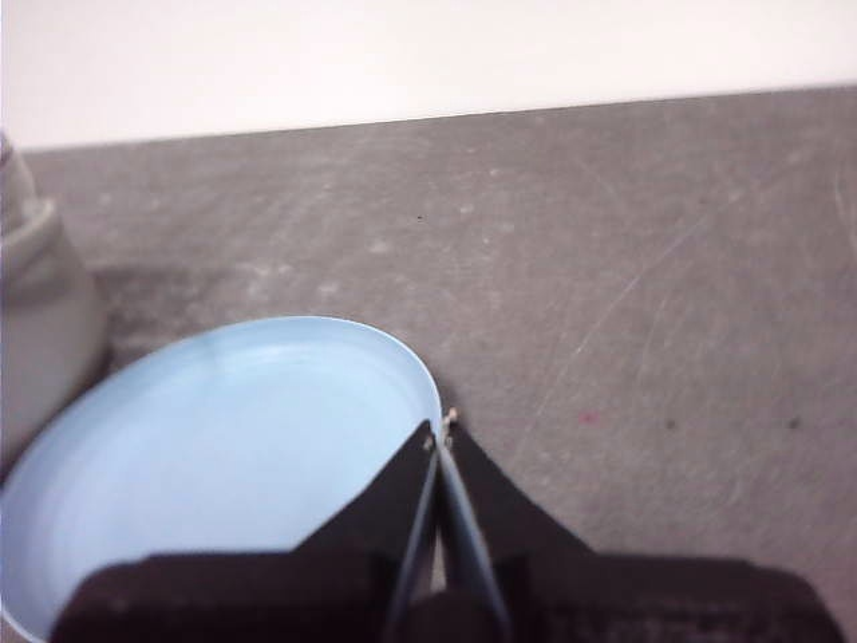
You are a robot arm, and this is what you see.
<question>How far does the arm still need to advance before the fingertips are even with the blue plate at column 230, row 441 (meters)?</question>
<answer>Estimated 0.153 meters.</answer>
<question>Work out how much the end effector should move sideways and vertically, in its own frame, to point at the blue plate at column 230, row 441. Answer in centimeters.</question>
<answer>It's 10.7 centimeters left and 9.9 centimeters down.</answer>
